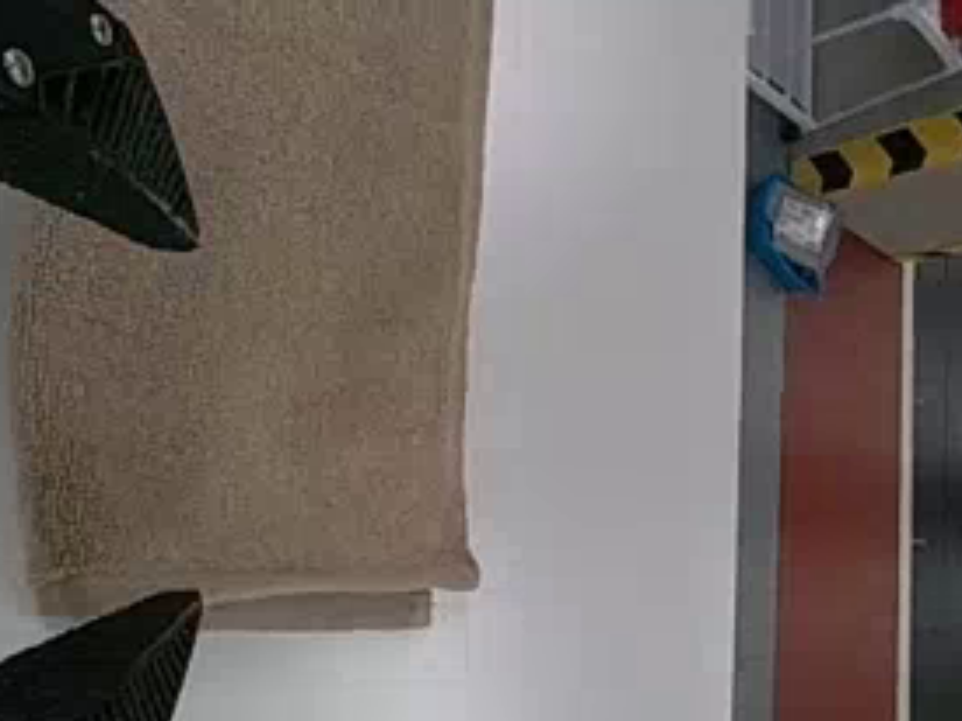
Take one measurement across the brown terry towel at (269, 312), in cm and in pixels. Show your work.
Physical size ~ 16.5 cm
Opposite edges: (15, 307), (466, 317)
Size in pixels = sqrt((466 - 15)**2 + (317 - 307)**2) = 451 px
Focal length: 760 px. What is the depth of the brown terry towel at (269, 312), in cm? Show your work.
Depth = focal length * physical size / size in pixels = 760 * 16.5 / 451 = 27.8 cm
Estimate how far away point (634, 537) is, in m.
0.400
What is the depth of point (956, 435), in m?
3.044
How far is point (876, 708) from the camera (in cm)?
246.0
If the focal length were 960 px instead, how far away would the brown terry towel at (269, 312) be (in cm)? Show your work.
Depth = focal length * physical size / size in pixels = 960 * 16.5 / 451 = 35.1 cm
